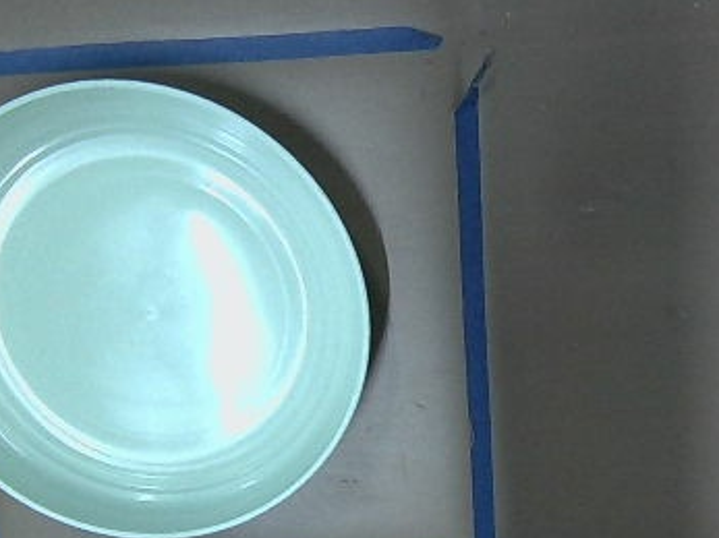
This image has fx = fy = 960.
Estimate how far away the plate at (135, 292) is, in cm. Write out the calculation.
Actual span ≈ 19.7 cm
Edges: (133, 83), (133, 536)
Span in pixels = 536 − 83 = 453 px
Distance = focal length × actual span ÷ span in pixels = 960 × 19.7 ÷ 453 = 41.7 cm
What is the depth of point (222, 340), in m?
0.42
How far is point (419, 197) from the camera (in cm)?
40.9
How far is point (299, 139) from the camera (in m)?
0.40
